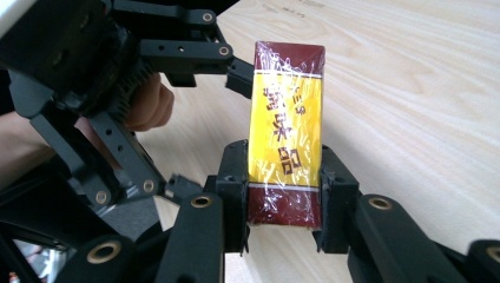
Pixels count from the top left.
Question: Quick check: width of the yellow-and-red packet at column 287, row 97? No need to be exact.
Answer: 1 inch

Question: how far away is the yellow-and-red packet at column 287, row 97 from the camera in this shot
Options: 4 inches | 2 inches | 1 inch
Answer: 4 inches

